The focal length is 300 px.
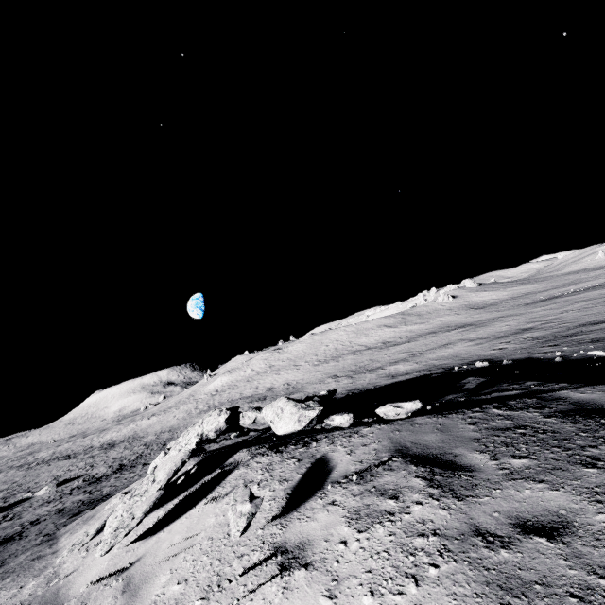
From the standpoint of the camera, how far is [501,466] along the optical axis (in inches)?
131

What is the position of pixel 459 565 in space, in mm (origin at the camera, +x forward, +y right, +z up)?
(2273, 1183, -1979)

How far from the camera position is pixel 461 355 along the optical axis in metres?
31.0

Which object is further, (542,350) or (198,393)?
(198,393)

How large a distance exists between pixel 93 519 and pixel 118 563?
4268 millimetres

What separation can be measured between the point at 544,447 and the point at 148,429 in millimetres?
65964

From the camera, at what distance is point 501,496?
287 centimetres

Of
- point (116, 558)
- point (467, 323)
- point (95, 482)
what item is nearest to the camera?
point (116, 558)

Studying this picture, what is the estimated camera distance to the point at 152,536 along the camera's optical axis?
16.2ft

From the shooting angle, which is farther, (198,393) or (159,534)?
(198,393)

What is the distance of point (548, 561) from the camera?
84.0 inches

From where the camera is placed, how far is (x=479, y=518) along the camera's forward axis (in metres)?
2.67

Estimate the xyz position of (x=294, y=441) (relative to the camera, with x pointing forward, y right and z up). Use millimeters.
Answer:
(6219, -165, -2866)

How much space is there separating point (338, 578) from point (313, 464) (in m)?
2.29

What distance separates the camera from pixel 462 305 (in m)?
75.4

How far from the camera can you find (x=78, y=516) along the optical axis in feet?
36.4

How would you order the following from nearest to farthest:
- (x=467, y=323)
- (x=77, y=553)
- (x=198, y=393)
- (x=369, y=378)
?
(x=77, y=553) → (x=369, y=378) → (x=467, y=323) → (x=198, y=393)

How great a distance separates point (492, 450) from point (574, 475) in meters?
0.82

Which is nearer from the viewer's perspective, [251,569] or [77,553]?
[251,569]

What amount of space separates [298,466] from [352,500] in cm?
169

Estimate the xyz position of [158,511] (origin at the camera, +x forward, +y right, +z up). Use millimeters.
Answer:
(5824, -2776, -4031)

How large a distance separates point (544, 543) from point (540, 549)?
0.26 ft

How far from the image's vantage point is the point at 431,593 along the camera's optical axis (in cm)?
216
